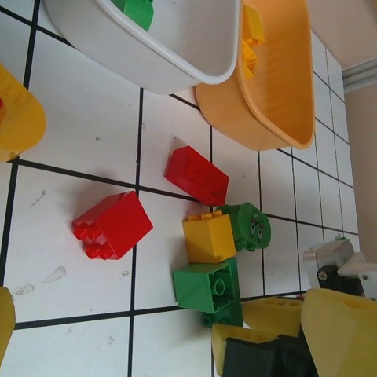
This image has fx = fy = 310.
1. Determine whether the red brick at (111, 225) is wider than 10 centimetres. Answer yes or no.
No
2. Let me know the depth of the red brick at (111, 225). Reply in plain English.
About 20.3 centimetres.
